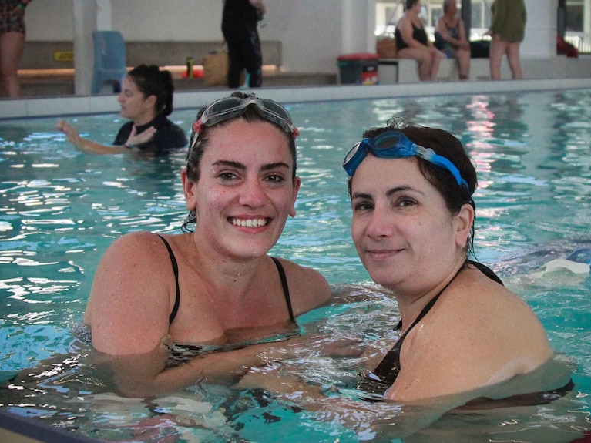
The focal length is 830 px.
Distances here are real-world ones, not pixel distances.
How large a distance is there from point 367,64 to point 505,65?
6.26 metres

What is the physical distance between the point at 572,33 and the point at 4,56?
20.8 m

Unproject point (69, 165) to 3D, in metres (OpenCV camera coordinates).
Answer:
(-2.30, -0.57, 8.51)

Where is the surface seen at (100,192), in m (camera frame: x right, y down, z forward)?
(-1.67, -0.24, 7.15)

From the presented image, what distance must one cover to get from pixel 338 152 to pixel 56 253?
468cm

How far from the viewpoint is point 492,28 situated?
737 inches

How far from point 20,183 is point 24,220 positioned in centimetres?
146

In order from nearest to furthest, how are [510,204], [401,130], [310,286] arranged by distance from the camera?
[401,130], [310,286], [510,204]

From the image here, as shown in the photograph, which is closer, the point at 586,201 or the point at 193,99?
the point at 586,201

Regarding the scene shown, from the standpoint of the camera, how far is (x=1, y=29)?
36.7 ft

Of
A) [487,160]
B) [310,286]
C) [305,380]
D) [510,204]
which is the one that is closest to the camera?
[305,380]

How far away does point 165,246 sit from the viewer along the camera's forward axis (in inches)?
120

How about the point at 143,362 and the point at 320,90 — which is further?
the point at 320,90

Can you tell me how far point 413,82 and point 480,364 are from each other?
624 inches

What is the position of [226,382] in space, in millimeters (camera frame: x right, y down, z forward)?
(-234, 550, 2845)

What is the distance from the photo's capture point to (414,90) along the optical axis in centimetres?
1745

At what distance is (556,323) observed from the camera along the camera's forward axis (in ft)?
12.9

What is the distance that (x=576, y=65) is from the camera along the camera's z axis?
24.8m

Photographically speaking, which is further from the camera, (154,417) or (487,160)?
(487,160)

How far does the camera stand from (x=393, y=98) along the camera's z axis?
668 inches

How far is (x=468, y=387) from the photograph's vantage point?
221cm

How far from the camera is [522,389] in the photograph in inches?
95.3

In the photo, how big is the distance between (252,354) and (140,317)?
421 millimetres
